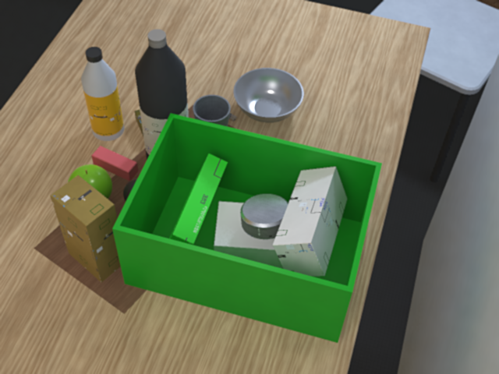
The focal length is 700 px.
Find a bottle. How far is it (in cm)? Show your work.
Position in the image: (160, 87)
Opposite edges: (138, 96), (186, 89)
Size in the image = sqrt((186 - 138)**2 + (96 - 89)**2) = 49 px
True size ~ 8.6 cm
Depth = focal length * true size / size in the image = 700 * 8.6 / 49 = 122.9 cm
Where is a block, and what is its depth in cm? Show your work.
Position in the image: (115, 163)
Opposite edges: (110, 172), (118, 154)
Size in the image = sqrt((118 - 110)**2 + (172 - 154)**2) = 20 px
True size ~ 3.8 cm
Depth = focal length * true size / size in the image = 700 * 3.8 / 20 = 133.0 cm
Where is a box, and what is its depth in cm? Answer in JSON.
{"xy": [87, 227], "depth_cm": 109.4}
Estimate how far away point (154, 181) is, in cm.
122.3
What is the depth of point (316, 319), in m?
1.127
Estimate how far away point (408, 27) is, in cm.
167.5
